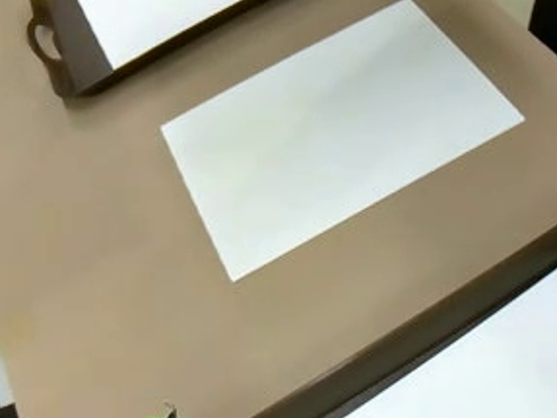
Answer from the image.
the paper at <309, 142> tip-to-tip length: 11.5 inches
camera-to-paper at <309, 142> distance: 25.5 inches
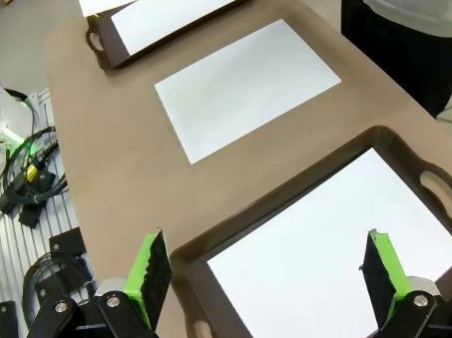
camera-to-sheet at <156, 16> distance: 31.6 inches
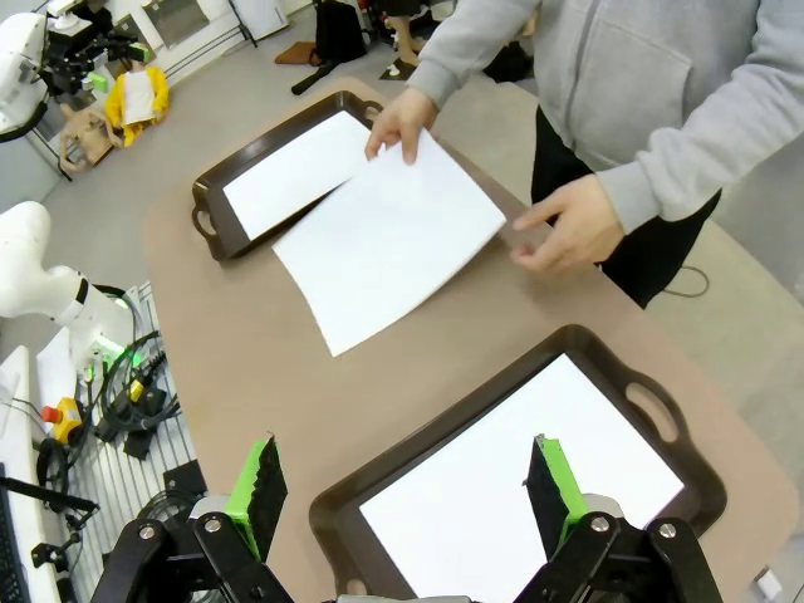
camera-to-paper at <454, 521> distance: 17.9 inches
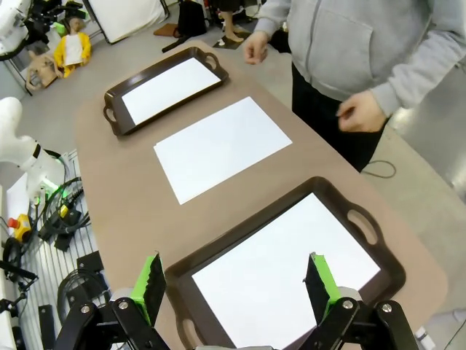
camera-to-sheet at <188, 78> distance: 32.4 inches
